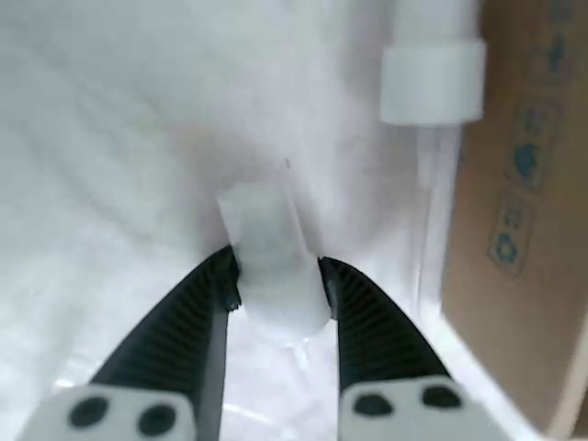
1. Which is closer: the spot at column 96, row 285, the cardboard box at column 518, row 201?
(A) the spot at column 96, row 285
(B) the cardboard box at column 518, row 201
(B) the cardboard box at column 518, row 201
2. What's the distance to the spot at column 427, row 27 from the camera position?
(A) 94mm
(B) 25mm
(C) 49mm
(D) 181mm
(A) 94mm
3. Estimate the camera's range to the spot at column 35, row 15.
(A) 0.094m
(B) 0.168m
(A) 0.094m
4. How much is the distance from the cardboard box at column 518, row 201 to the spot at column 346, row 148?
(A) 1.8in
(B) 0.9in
(A) 1.8in
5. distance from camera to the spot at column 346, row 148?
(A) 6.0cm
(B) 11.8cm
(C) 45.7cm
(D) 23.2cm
(B) 11.8cm
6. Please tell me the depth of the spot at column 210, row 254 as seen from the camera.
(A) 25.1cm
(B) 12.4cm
(B) 12.4cm
